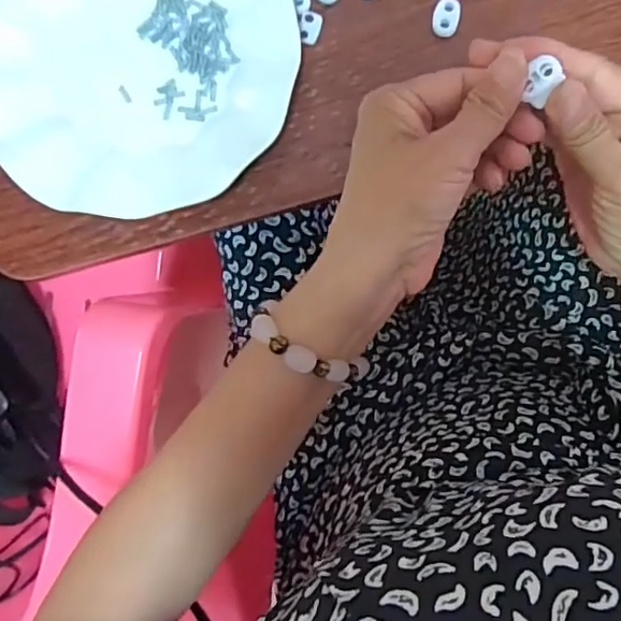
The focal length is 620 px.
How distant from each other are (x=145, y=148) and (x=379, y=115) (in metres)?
0.162

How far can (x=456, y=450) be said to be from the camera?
356 millimetres

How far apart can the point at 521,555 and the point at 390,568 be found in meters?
0.049

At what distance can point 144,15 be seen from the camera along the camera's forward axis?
0.381 m

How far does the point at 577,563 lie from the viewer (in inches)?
7.74

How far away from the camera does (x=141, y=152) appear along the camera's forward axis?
0.378 meters

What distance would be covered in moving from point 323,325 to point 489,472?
0.465 ft

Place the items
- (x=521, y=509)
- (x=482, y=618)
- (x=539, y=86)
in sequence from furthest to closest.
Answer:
(x=539, y=86) > (x=521, y=509) > (x=482, y=618)

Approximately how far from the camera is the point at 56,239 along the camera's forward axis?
39.8 centimetres

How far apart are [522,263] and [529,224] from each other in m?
0.034

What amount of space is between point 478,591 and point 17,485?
1.723 feet

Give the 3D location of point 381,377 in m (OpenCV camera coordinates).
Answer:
(0.060, 0.051, 0.472)

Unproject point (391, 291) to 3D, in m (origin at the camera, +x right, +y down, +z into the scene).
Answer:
(0.039, -0.008, 0.272)

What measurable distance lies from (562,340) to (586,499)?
240mm

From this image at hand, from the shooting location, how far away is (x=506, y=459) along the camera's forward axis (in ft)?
1.112

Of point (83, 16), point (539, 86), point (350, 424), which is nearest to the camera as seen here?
point (539, 86)

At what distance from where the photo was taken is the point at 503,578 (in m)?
0.205

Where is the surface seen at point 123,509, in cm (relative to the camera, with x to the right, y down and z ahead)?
(-8.3, 9.2, 30.8)

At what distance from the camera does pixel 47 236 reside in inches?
15.88

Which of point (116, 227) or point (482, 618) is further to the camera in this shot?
point (116, 227)

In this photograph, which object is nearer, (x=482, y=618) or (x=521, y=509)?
(x=482, y=618)

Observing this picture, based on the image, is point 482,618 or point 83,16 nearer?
point 482,618

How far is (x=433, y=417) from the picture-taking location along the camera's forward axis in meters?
0.420
